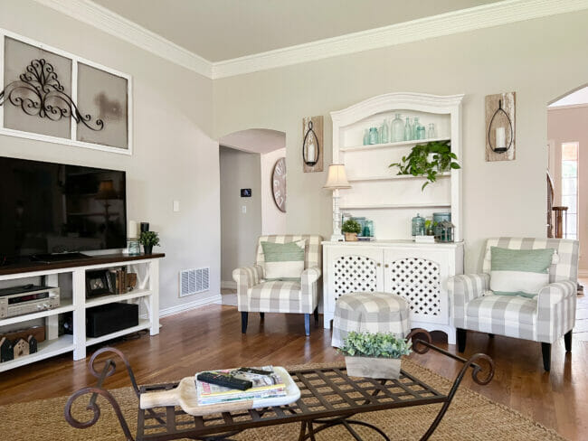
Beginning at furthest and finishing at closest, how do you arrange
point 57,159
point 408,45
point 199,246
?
point 199,246 → point 408,45 → point 57,159

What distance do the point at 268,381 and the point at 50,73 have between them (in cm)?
319

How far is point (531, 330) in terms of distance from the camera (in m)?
2.82

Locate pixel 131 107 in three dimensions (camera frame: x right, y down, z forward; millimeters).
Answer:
(-1573, -1091, 4180)

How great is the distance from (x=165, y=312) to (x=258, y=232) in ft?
7.09

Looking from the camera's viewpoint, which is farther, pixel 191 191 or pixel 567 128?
pixel 567 128

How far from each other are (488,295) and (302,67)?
9.92 feet

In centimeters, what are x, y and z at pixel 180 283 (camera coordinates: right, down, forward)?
(-125, 69, 475)

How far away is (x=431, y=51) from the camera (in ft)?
13.5

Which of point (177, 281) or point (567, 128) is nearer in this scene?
point (177, 281)

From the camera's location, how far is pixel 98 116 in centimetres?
385

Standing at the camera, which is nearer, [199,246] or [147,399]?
[147,399]

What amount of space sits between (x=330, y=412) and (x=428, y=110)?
3.11 metres

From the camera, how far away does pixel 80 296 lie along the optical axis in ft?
10.4

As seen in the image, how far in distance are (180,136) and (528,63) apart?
11.4 feet

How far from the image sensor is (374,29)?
14.1ft

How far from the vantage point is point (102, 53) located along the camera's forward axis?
3.93 meters

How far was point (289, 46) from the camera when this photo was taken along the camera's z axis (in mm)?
4688

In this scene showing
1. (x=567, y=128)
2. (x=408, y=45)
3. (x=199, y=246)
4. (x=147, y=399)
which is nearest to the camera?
(x=147, y=399)

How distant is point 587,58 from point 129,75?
405 cm

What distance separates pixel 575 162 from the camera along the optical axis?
24.8 ft

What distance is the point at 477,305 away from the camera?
307 cm

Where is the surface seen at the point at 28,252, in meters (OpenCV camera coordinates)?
(-1.90, 0.23, 3.08)
